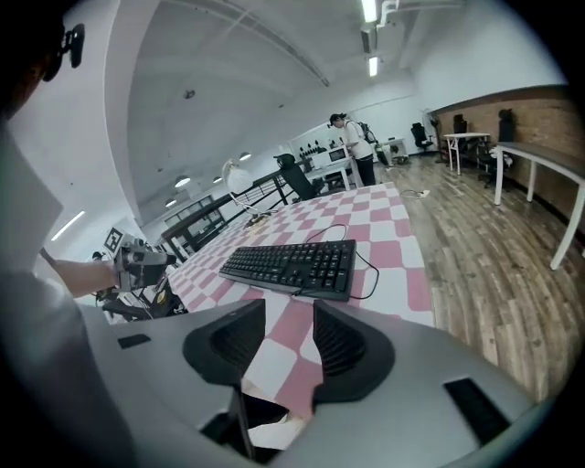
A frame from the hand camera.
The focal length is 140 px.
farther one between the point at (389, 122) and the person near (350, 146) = The point at (389, 122)
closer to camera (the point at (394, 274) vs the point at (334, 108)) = The point at (394, 274)
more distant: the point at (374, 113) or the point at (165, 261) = The point at (374, 113)
